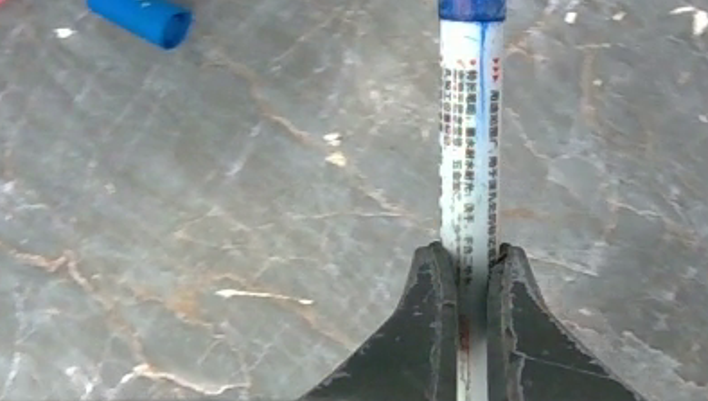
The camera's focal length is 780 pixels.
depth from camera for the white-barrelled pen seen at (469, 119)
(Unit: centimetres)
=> 13 cm
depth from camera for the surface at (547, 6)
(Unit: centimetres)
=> 25 cm
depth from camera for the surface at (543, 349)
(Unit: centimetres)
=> 9 cm
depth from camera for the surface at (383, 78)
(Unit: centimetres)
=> 26 cm
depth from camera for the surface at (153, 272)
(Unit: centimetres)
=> 29 cm
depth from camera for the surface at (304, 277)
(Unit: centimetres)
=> 27 cm
